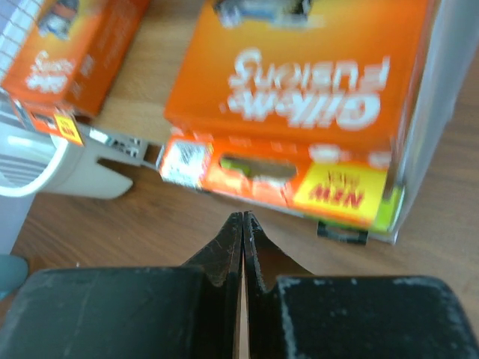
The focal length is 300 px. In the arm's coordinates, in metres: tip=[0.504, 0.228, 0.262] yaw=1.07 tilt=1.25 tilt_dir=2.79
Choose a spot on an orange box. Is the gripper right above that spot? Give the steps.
Orange box: pixel (65, 65)
Where the gripper would land: (328, 259)
Error right in the picture ≈ -0.112 m
Error up in the picture ≈ 0.107 m
Picture right, in the arm's axes = (cos(yaw), sin(yaw)) = (cos(1.07), sin(1.07)) = (0.480, 0.877)
Picture up, in the arm's axes = (-sin(yaw), cos(yaw)) = (-0.877, 0.480)
Move = error right × picture right + error up × picture up = -0.112 × (0.480, 0.877) + 0.107 × (-0.877, 0.480) = (-0.148, -0.047) m
Target = tip + move = (0.504, 0.228) + (-0.148, -0.047) = (0.356, 0.181) m
Distance to move = √((-0.148)² + (-0.047)²) = 0.155 m
Lined up (within 0.02 m)? 0.155 ≥ 0.02, so no
